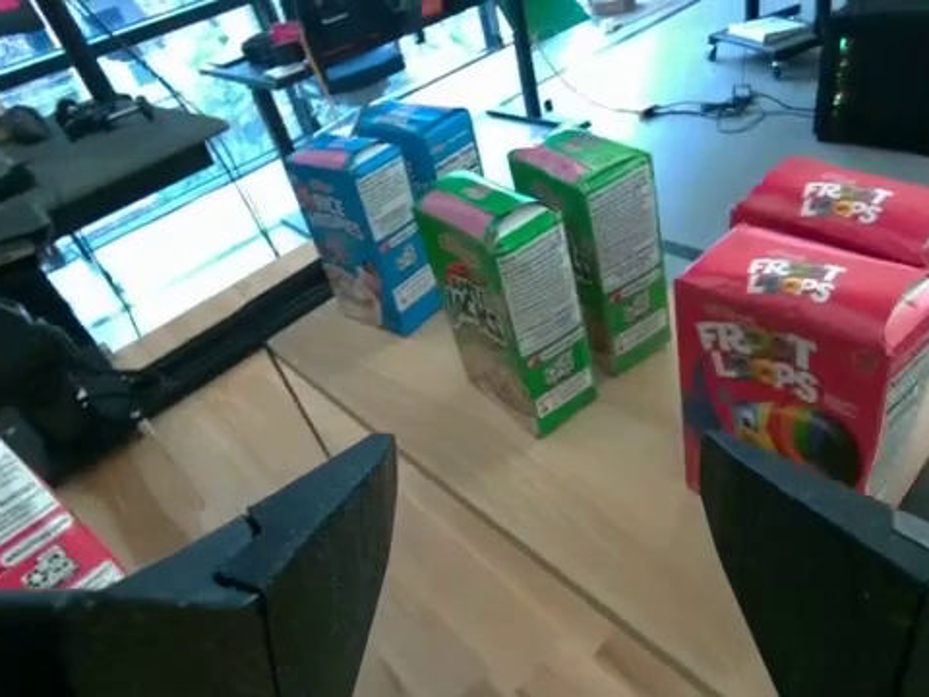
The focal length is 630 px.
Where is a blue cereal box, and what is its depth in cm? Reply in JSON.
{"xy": [349, 171], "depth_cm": 36.0}
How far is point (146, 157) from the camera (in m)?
0.951
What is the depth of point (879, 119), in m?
2.397
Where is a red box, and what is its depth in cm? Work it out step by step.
Pixel: (813, 322)
Edge pixels: (679, 356), (923, 359)
Size in the image = √((923 − 679)² + (359 − 356)²) = 244 px
Physical size ≈ 7.8 cm
Depth = focal length × physical size / size in the image = 630 × 7.8 / 244 = 20.1 cm
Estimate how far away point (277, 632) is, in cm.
6.3
